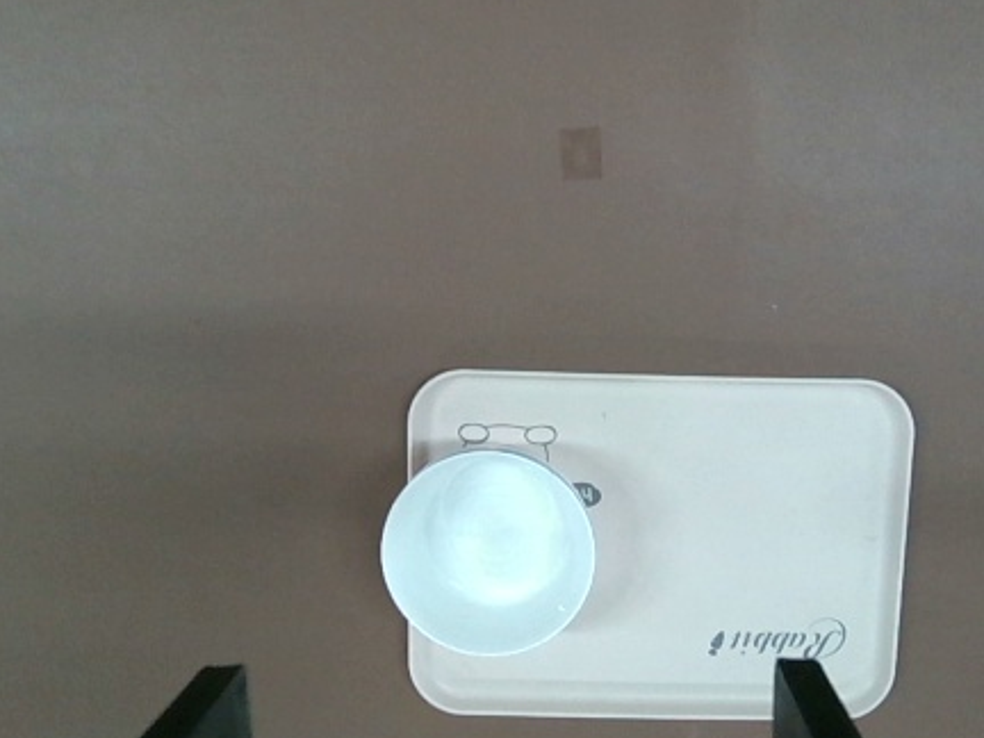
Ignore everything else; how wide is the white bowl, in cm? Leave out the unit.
11.7

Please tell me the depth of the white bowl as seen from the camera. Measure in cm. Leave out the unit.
53.0

